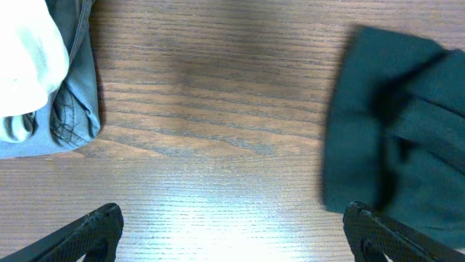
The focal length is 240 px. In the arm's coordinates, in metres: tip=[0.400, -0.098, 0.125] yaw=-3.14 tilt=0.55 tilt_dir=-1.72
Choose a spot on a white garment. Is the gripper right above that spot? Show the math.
White garment: at (34, 59)
Where the gripper would land: (219, 177)
Gap right in the image ≈ -0.114 m
Gap up in the image ≈ 0.077 m
Image right, in the arm's axes = (cos(yaw), sin(yaw)) = (cos(-3.14), sin(-3.14)) = (-1.000, -0.002)
Image up, in the arm's axes = (-sin(yaw), cos(yaw)) = (0.002, -1.000)
Move = gap right * image right + gap up * image up = -0.114 * (-1.000, -0.002) + 0.077 * (0.002, -1.000) = (0.114, -0.077) m
Goal = tip + move = (0.400, -0.098) + (0.114, -0.077) = (0.514, -0.175) m
Distance to move = sqrt(0.114^2 + (-0.077)^2) = 0.138 m
Lined up (within 0.02 m)? 0.138 >= 0.02, so no
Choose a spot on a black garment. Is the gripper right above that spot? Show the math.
Black garment: at (394, 169)
Where the gripper would land: (219, 177)
Gap right in the image ≈ 0.173 m
Gap up in the image ≈ 0.009 m
Image right, in the arm's axes = (cos(yaw), sin(yaw)) = (cos(-3.14), sin(-3.14)) = (-1.000, -0.002)
Image up, in the arm's axes = (-sin(yaw), cos(yaw)) = (0.002, -1.000)
Move = gap right * image right + gap up * image up = 0.173 * (-1.000, -0.002) + 0.009 * (0.002, -1.000) = (-0.173, -0.009) m
Goal = tip + move = (0.400, -0.098) + (-0.173, -0.009) = (0.227, -0.107) m
Distance to move = sqrt((-0.173)^2 + (-0.009)^2) = 0.173 m
Lined up (within 0.02 m)? 0.173 >= 0.02, so no
